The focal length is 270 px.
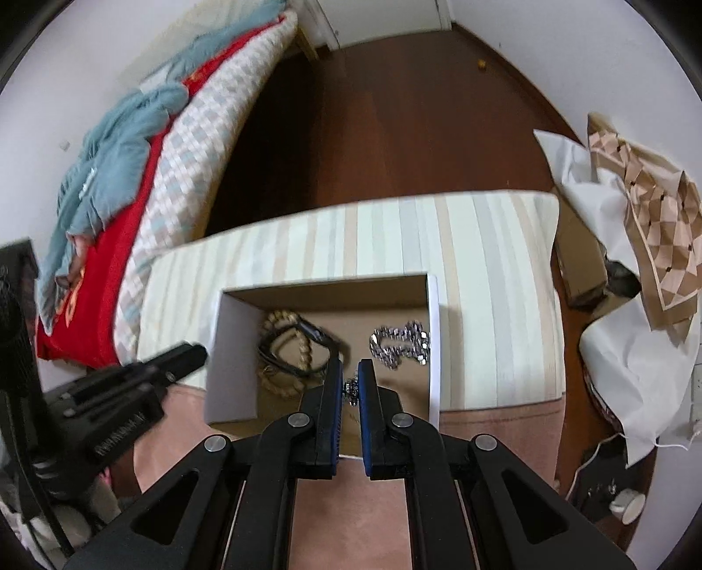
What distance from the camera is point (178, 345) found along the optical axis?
164 millimetres

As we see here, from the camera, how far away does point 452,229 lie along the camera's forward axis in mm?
244

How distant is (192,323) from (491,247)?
1.196 feet

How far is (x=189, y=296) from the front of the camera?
33.7 cm

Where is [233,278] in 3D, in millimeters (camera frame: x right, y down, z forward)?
(-143, -24, 314)

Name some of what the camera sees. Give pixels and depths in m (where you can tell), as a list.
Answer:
- black watch (315, 331): 0.221 m
- open white box (325, 280): 0.191 m
- chunky silver chain (399, 343)
- small silver pendant (351, 390)
- wooden bead bracelet (302, 350)

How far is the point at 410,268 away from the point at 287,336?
137 mm

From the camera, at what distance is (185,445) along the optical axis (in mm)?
271

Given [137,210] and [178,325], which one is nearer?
[178,325]

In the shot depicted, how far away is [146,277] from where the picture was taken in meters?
0.387

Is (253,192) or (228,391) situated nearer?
(228,391)

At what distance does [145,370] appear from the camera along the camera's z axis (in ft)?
0.413

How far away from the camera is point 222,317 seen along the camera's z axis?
8.64 inches

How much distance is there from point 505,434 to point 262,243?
32.6cm

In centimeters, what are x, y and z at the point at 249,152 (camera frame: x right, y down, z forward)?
(-49.9, -73.4, 115.4)

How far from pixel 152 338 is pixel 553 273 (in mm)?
903

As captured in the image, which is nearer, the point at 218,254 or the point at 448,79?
the point at 218,254

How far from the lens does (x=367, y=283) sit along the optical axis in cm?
18.9
